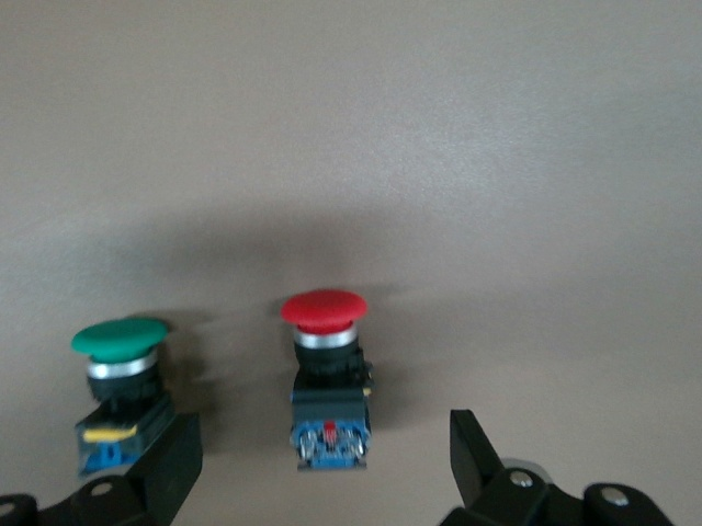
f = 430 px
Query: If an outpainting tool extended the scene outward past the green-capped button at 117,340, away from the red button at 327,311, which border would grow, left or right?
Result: Left.
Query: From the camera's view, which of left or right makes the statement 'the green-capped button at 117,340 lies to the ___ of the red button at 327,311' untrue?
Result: Right.
